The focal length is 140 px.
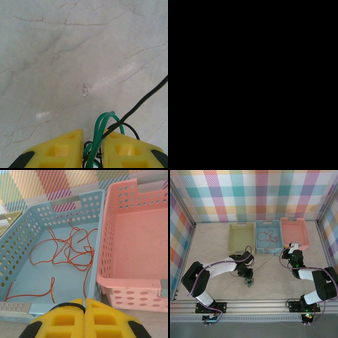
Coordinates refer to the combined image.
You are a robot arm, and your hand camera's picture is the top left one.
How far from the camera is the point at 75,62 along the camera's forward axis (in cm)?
10.3

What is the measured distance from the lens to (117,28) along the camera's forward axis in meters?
0.102

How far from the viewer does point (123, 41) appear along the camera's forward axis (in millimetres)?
107

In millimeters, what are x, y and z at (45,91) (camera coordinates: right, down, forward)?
(-29, 6, 105)

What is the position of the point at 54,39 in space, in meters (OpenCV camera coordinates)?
(-0.020, -0.030, 0.094)

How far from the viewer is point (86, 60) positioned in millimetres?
105

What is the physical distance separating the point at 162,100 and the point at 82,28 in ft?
0.354

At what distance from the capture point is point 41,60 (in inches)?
3.80

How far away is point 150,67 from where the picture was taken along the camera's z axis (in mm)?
121

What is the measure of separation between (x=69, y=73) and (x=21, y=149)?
0.076m

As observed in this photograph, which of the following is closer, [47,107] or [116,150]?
[116,150]

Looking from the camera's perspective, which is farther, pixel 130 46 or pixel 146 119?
pixel 146 119

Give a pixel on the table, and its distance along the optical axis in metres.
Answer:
(51, 52), 0.096 metres

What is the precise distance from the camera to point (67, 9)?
9.0 centimetres

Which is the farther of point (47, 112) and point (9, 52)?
point (47, 112)

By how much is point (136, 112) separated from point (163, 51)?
0.063 metres

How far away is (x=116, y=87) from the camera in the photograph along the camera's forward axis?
0.391 feet

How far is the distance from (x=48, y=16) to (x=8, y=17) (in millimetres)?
23
